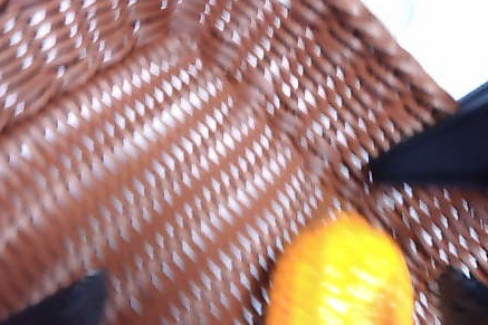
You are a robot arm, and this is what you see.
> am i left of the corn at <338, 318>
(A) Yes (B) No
A
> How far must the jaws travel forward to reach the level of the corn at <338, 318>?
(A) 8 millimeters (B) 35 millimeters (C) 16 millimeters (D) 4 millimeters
B
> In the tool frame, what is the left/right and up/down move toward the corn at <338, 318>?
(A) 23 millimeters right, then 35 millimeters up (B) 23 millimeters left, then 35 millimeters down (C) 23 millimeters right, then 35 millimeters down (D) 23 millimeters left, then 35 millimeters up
C
